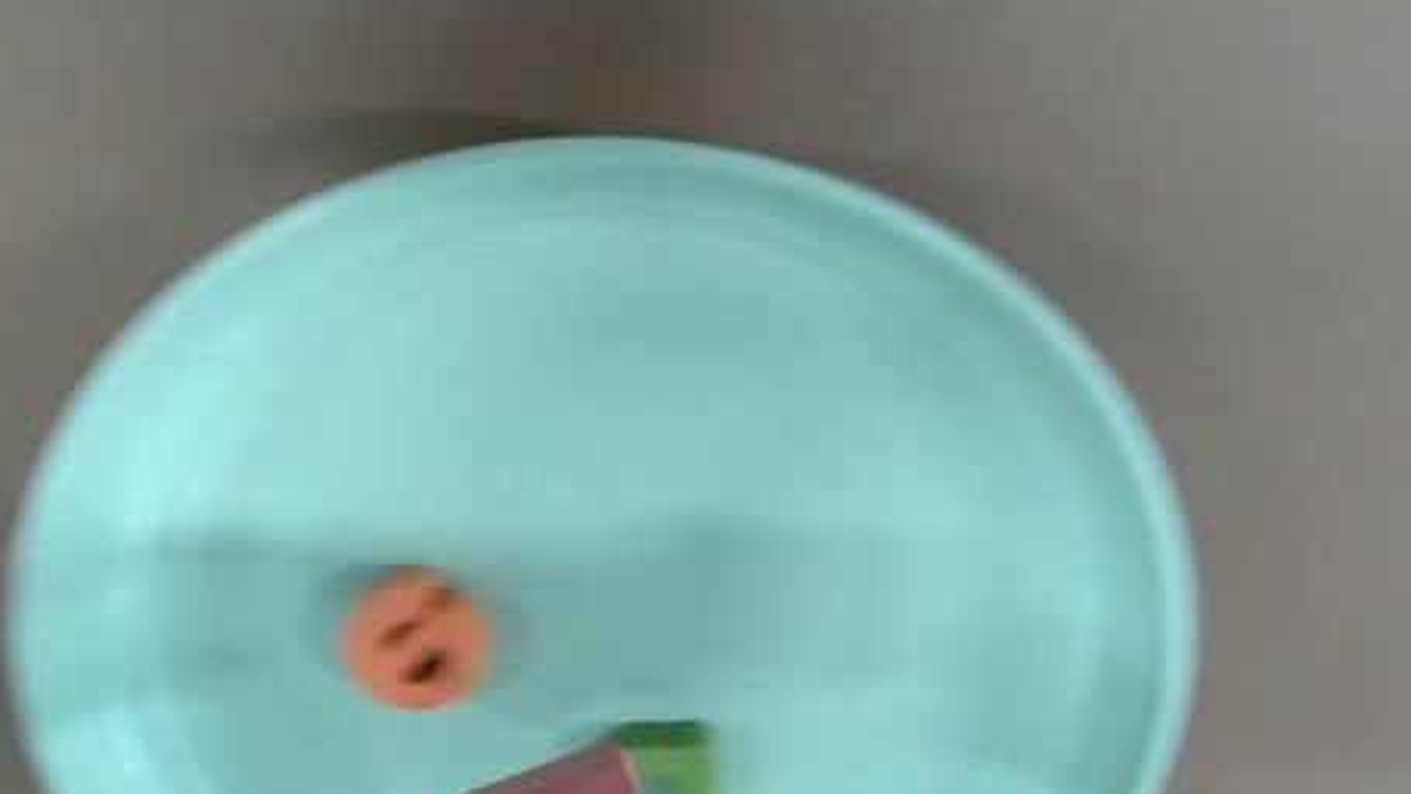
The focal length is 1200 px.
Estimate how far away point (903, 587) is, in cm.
22.0
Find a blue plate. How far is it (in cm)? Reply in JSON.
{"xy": [767, 466], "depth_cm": 21.0}
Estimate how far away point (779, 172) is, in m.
0.166
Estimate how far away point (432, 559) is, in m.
0.217
